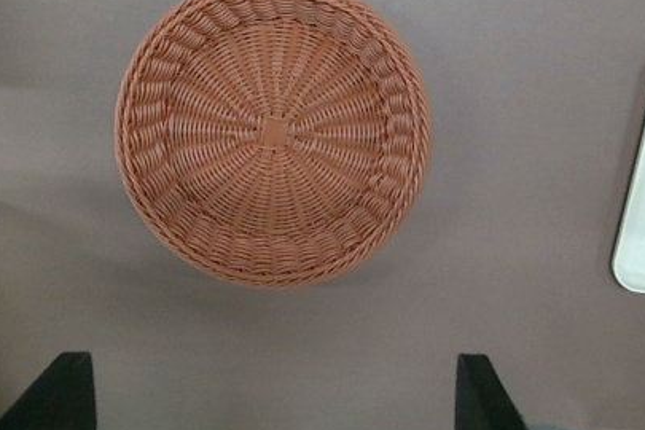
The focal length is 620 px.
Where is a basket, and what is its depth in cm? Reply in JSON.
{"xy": [274, 134], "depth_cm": 61.2}
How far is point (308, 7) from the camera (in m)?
0.565
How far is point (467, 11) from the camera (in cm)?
61.2
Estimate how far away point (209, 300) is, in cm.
65.5
